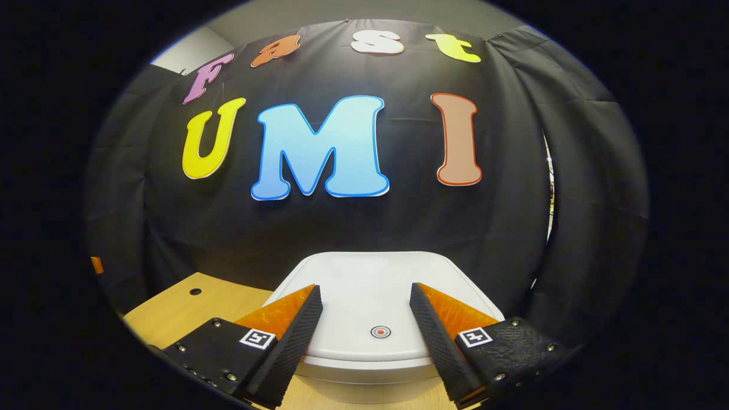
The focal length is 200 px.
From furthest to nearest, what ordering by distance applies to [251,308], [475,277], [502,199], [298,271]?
1. [475,277]
2. [502,199]
3. [251,308]
4. [298,271]

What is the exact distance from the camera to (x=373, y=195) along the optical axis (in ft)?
1.442

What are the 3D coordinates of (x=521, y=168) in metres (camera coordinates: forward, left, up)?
(0.437, -0.500, 0.140)

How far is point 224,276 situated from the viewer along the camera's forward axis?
53.1 cm

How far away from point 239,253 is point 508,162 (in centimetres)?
92.5

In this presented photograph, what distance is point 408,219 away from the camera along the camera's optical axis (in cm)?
47.8

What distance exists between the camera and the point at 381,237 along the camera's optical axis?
48.0 cm

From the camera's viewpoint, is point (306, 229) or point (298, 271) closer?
point (298, 271)

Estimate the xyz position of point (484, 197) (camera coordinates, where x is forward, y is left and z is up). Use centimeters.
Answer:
(49.0, -36.1, 2.8)

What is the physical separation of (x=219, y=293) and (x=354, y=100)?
2.701 feet

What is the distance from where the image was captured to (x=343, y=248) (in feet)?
1.581

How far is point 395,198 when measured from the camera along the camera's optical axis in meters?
0.464

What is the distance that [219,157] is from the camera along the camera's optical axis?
0.439 metres

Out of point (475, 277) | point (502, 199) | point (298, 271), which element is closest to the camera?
point (298, 271)

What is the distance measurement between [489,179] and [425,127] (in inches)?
10.36

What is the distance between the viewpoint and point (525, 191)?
43.6cm

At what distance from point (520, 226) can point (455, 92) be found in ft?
1.717

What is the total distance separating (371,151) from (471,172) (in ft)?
0.951

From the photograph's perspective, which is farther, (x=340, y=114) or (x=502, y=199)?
(x=502, y=199)

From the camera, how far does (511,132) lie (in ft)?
1.447

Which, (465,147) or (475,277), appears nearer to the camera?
(465,147)

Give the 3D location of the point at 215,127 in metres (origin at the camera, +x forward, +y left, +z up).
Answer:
(0.440, 0.504, 0.305)

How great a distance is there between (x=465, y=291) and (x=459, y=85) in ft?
2.129
